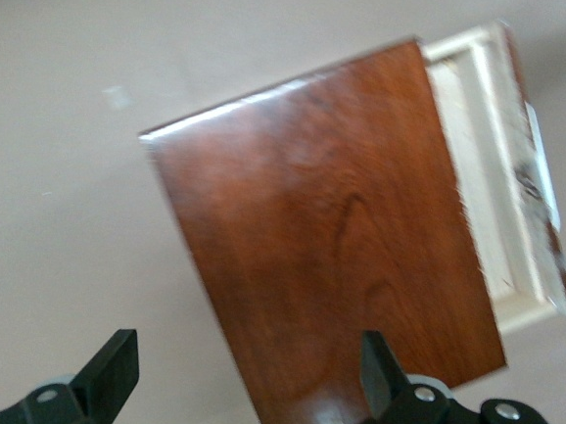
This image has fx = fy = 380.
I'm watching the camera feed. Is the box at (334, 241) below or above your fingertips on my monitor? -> Above.
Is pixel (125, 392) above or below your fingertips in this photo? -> Below.
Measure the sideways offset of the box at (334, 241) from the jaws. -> Right by 6.6 centimetres.
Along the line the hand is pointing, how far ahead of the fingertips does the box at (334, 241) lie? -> 18.6 centimetres.
